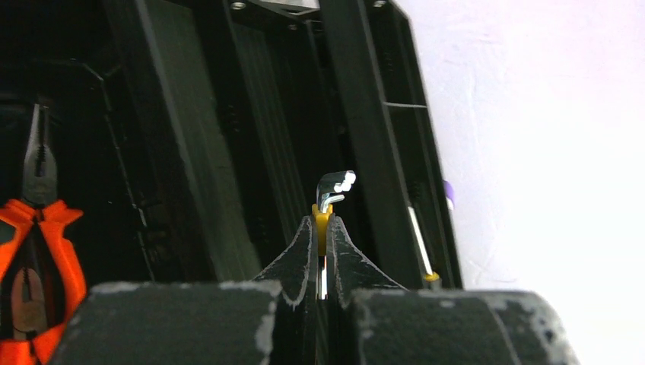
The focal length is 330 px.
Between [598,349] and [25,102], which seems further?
[598,349]

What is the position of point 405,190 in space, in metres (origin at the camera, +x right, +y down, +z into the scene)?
(0.047, 0.004, 0.198)

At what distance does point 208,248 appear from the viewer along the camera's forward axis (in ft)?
0.490

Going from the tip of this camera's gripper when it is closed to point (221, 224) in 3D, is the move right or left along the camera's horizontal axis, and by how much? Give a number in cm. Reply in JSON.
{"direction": "left", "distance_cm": 5.5}

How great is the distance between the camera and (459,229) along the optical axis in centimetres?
59.4

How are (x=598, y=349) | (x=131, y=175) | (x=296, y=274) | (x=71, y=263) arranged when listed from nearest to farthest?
(x=296, y=274) → (x=71, y=263) → (x=131, y=175) → (x=598, y=349)

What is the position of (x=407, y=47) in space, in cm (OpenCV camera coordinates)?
(7.6, -13.1, 31.5)

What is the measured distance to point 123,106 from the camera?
264mm

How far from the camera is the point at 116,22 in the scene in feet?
0.471

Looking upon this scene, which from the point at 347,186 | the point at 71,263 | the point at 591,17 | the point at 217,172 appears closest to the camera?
the point at 347,186

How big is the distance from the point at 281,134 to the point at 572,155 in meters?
0.471

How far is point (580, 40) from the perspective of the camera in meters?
0.460

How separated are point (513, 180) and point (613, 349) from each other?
310mm

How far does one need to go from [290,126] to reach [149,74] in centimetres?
12.7

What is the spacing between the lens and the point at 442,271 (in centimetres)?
30.7

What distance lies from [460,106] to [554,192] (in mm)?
200

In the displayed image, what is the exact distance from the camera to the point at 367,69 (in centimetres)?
19.0

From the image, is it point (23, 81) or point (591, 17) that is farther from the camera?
point (591, 17)

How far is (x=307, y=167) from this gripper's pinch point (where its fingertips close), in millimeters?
121

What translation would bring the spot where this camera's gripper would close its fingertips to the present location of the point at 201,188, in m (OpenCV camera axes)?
(-0.062, -0.016, 0.017)

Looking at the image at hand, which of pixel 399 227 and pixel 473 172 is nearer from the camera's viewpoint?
pixel 399 227

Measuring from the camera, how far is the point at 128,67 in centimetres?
14.6

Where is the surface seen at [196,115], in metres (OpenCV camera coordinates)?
(-0.071, -0.037, 0.178)

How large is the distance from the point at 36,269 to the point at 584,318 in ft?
2.302

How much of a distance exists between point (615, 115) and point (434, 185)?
0.344 meters

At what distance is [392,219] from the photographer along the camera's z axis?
7.92 inches

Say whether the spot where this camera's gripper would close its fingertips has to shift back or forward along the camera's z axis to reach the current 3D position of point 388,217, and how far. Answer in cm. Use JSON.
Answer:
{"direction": "forward", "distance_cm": 5.3}
